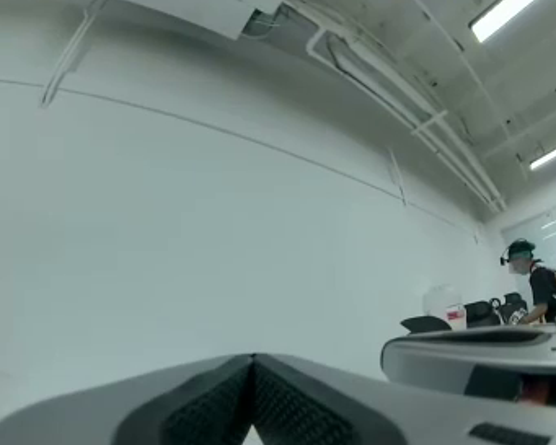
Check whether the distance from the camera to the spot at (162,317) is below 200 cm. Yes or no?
yes
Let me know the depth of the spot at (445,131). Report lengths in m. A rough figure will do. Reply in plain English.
The spot at (445,131) has a depth from the camera of 2.03 m.
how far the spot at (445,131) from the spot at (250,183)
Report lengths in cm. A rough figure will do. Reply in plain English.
The direct distance between the spot at (445,131) and the spot at (250,183) works out to 205 cm.
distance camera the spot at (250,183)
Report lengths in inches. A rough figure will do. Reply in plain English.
From the lens, the spot at (250,183) is about 43 in away.
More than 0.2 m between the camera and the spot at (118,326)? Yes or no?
yes
